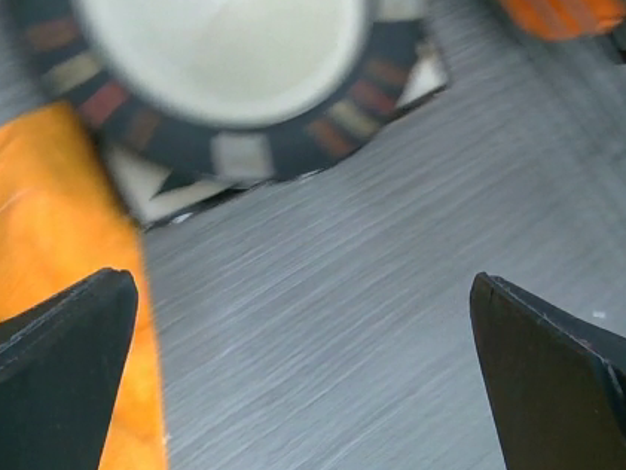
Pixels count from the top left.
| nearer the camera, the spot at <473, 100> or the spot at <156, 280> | the spot at <156, 280> |
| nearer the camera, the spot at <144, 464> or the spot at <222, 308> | the spot at <144, 464> |
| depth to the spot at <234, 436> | 31 centimetres |
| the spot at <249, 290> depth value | 32 centimetres |
